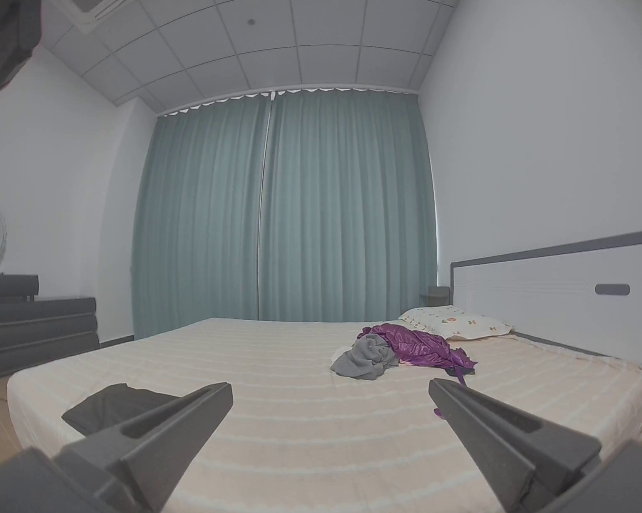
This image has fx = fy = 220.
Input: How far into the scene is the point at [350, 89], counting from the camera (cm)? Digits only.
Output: 217.9
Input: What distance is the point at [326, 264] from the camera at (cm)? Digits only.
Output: 195.4
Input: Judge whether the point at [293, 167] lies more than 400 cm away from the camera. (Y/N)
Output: N
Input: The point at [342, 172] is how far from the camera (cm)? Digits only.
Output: 204.2
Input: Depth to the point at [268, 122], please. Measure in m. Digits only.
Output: 2.155
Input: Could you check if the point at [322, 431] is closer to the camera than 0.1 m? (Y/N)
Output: N
